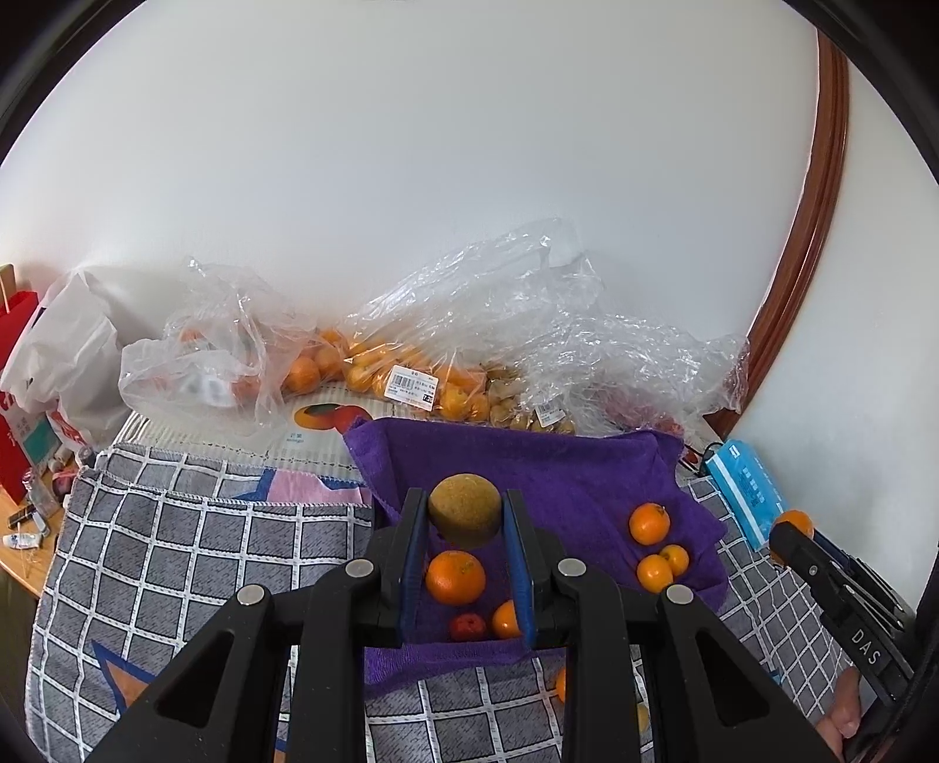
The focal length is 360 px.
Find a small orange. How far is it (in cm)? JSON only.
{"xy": [650, 523], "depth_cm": 30.1}
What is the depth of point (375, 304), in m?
0.383
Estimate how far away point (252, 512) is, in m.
0.241
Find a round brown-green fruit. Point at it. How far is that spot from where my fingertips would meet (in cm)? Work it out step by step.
Where the fingertips would meet: pixel (462, 501), depth: about 13.1 cm
Round brown-green fruit: pixel (464, 504), depth: about 10.8 cm
Forward = object depth - fingertip depth = 10.8 - 13.1 = -2.3 cm
Right of the fingertips: about 0.1 cm
Down from the fingertips: about -0.5 cm
Straight-line distance = sqrt(forward^2 + right^2 + down^2) = sqrt((-2.3)^2 + 0.1^2 + (-0.5)^2) = 2.4 cm
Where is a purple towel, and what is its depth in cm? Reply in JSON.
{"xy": [581, 488], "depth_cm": 35.3}
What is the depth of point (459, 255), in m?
0.337
